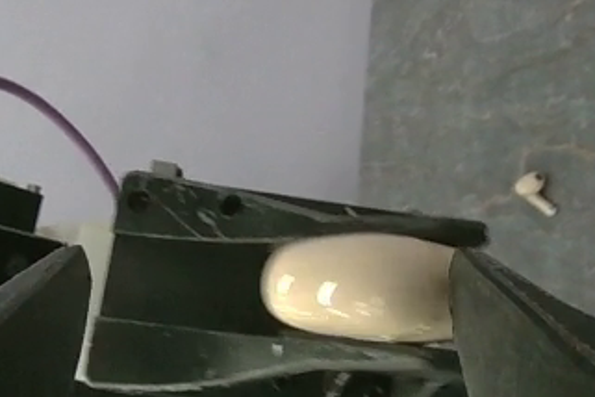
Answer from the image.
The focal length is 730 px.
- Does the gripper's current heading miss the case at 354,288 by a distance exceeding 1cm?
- yes
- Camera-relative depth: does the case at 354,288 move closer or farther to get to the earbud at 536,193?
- farther
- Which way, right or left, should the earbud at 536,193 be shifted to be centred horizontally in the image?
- left
